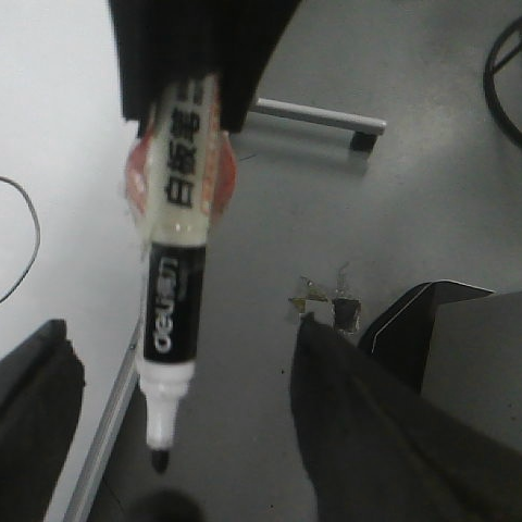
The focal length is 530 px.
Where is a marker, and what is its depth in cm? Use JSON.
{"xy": [182, 162], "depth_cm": 11.9}
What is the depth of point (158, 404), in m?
0.130
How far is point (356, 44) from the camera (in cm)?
134.8
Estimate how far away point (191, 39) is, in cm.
10.8
